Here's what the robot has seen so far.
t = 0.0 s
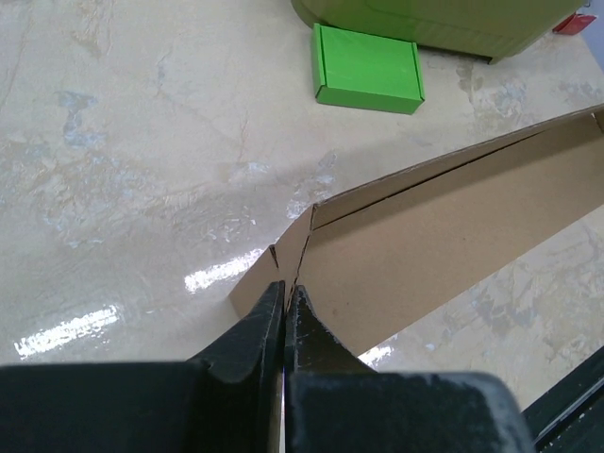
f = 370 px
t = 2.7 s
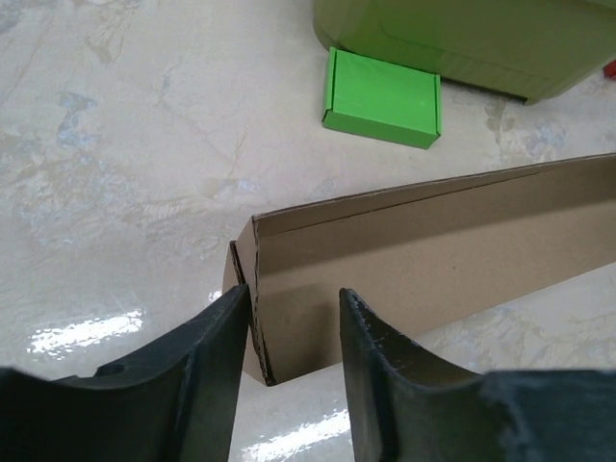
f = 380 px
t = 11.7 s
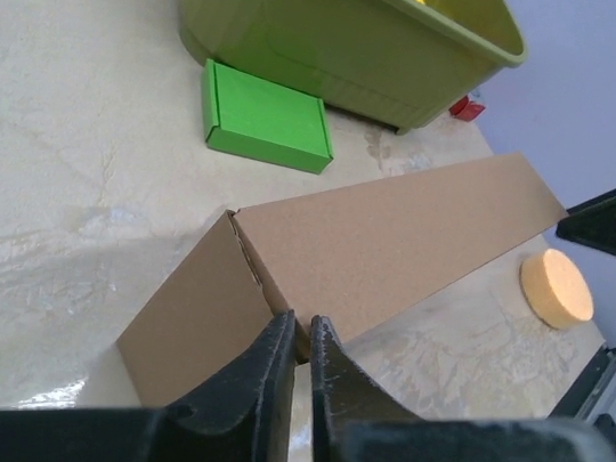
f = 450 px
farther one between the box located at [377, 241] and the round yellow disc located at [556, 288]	round yellow disc
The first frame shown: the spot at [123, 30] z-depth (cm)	36.2
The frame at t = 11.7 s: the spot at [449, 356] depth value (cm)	45.1
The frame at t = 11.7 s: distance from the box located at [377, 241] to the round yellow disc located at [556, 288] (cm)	48.3
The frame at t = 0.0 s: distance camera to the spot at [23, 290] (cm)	28.2
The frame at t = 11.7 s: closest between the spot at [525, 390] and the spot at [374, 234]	spot at [374, 234]
